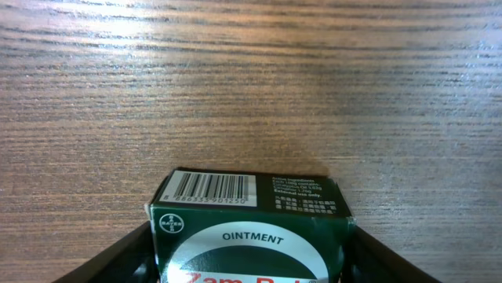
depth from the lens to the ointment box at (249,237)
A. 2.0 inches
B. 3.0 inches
B. 3.0 inches
